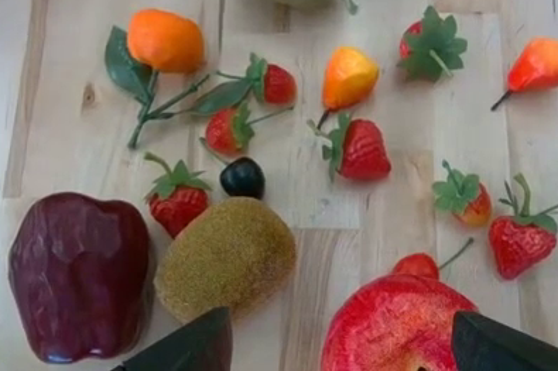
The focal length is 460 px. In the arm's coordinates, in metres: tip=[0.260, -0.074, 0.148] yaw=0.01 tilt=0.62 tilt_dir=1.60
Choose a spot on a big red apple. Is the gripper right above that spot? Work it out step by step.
Big red apple: at (400, 363)
Going straight down, the gripper lands at: (330, 350)
Gap right in the image ≈ 0.028 m
Gap up in the image ≈ -0.005 m
Image right, in the arm's axes = (cos(yaw), sin(yaw)) = (cos(0.01), sin(0.01)) = (1.000, 0.010)
Image up, in the arm's axes = (-sin(yaw), cos(yaw)) = (-0.010, 1.000)
Move = gap right × image right + gap up × image up = 0.028 × (1.000, 0.010) + (-0.005) × (-0.010, 1.000) = (0.028, -0.005) m
Goal = tip + move = (0.260, -0.074) + (0.028, -0.005) = (0.288, -0.079) m
Length of the move = √(0.028² + (-0.005)²) = 0.028 m
Lined up (within 0.02 m)? 0.028 ≥ 0.02, so no
